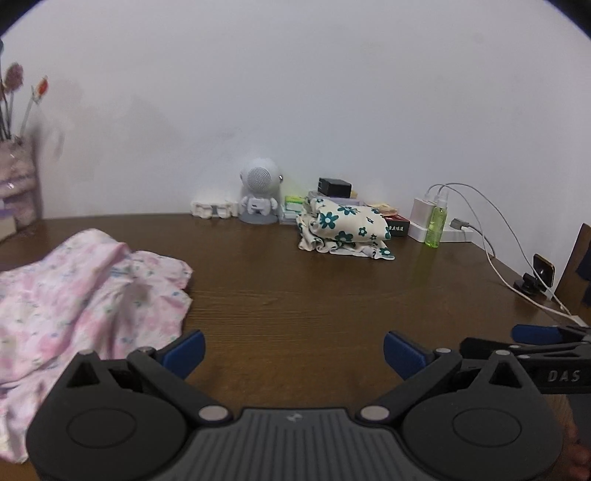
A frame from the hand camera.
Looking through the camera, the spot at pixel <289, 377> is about 8.4 inches away.
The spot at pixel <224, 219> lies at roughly 22.2 inches from the camera.
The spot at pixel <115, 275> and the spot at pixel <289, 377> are 6.6 inches apart.
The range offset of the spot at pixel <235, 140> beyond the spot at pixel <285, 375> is 13.1 inches.
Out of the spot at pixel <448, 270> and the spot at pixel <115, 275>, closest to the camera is the spot at pixel <115, 275>.
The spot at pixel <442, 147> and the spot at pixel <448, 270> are 14.1 inches apart.
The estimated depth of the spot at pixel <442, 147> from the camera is 23.4 inches.
